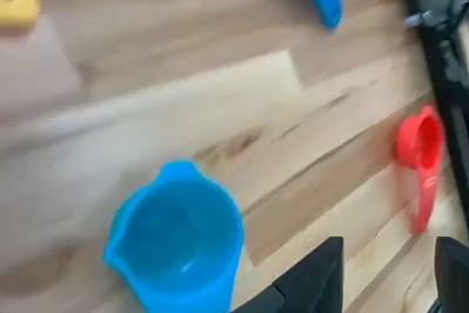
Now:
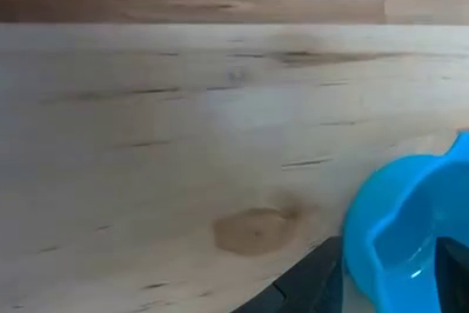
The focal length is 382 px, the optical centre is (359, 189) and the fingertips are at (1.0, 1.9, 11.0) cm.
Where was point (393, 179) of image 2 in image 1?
[126, 209]
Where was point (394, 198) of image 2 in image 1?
[121, 222]
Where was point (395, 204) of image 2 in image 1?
[121, 226]
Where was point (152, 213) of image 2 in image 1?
out of view
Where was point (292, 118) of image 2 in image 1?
[34, 191]
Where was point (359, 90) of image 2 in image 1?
[89, 154]
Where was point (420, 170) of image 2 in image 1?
[136, 198]
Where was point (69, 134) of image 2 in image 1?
out of view
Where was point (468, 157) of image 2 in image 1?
[174, 178]
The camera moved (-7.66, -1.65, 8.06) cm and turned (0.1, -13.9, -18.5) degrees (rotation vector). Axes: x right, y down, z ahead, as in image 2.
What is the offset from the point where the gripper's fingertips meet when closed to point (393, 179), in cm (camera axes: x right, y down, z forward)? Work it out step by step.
In image 1: (126, 209)
Lens distortion: small
With the camera's turn undone = (126, 209) rotated by (-0.1, 13.9, 18.5) degrees = (242, 154)
Parallax in x = 242 - 393 = -151 px
Pixels from centre = 242 - 359 = -117 px
Depth = (focal length × move right - pixels from centre × move ahead) / parallax = (382 × (-7.66) - (-117) × 8.06) / (-151) = (-2926.12 - (-943.02)) / (-151) = -1983.1 / (-151) = 13.1 cm
Right of the camera = (x - centre x) × depth / focal length = (393 - 359) × 13.1 / 382 = 1.2 cm
Down from the camera = (y - centre y) × depth / focal length = (179 - 189) × 13.1 / 382 = -0.3 cm
Offset = (right, down, depth) - fingertips = (1.2, -0.3, 13.1) - (1.0, 1.9, 11.0) = (0.2, -2.2, 2.1) cm
Between the fingers? no
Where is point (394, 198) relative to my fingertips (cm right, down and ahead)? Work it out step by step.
In image 1: (121, 222)
Lens distortion: small
With the camera's turn undone = (121, 222) rotated by (-0.1, 13.9, 18.5) degrees = (235, 164)
Parallax in x = 235 - 394 = -159 px
Pixels from centre = 235 - 359 = -124 px
Depth = (focal length × move right - pixels from centre × move ahead) / parallax = (382 × (-7.66) - (-124) × 8.06) / (-159) = (-2926.12 - (-999.44)) / (-159) = -1926.68 / (-159) = 12.1 cm
Right of the camera = (x - centre x) × depth / focal length = (394 - 359) × 12.1 / 382 = 1.1 cm
Down from the camera = (y - centre y) × depth / focal length = (198 - 189) × 12.1 / 382 = 0.3 cm
Offset = (right, down, depth) - fingertips = (1.1, 0.3, 12.1) - (1.0, 1.9, 11.0) = (0.1, -1.6, 1.1) cm
Between the fingers? no
